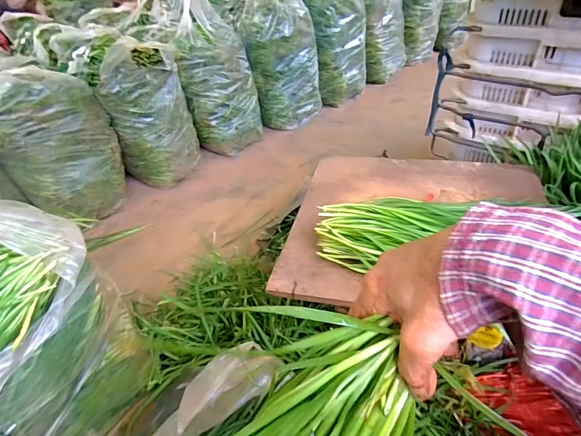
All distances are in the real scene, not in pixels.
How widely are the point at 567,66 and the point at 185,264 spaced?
1.062 metres

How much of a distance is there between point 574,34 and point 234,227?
984mm

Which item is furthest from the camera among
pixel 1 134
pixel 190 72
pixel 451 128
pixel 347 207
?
pixel 190 72

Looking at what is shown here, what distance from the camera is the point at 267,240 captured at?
1.151 m

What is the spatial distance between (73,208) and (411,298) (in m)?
1.337

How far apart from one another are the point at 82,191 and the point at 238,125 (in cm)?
65.9

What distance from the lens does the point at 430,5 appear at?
2056 millimetres

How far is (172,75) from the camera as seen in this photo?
1368mm

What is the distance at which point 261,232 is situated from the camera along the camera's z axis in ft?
3.795

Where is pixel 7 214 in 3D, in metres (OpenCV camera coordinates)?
(-0.390, -0.003, 0.514)

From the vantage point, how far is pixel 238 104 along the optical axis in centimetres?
157.4

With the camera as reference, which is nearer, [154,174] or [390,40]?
[154,174]

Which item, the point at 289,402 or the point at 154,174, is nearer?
the point at 289,402

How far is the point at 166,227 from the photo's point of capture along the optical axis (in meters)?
1.335

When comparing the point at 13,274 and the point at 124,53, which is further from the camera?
the point at 124,53

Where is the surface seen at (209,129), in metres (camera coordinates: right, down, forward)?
(-0.337, -0.358, 1.569)

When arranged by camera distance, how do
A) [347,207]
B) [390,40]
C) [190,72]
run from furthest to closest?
[390,40] → [190,72] → [347,207]

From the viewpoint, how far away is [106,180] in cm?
131.5

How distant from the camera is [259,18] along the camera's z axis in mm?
1530

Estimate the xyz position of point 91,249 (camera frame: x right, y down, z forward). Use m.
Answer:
(-0.695, 0.114, 1.298)

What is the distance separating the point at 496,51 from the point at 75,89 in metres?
1.172

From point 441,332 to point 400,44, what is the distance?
2147 mm

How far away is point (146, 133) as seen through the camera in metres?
1.358
